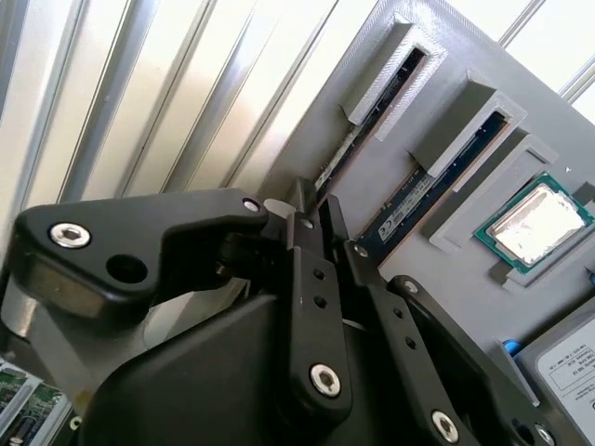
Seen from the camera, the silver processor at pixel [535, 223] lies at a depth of 0.157 m.
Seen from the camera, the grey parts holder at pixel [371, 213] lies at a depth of 0.170 m.
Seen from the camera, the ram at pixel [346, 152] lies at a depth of 0.162 m.
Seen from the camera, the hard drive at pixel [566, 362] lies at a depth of 0.181 m.
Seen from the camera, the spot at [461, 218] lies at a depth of 0.159 m.
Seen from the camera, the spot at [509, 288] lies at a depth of 0.175 m.
